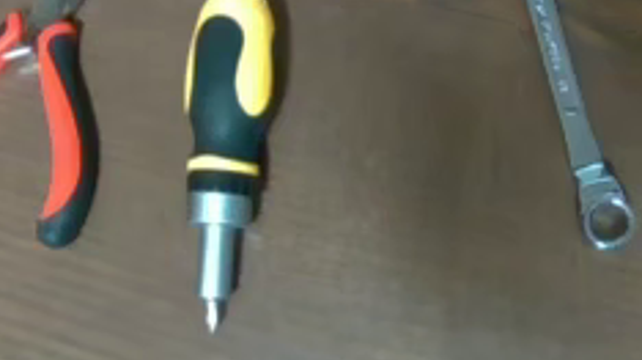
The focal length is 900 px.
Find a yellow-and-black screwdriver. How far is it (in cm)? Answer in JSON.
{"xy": [229, 72], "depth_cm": 30.3}
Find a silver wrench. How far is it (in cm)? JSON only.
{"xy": [607, 215], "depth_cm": 32.0}
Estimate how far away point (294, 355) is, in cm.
31.4
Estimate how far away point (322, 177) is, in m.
0.325
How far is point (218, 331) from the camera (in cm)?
31.6
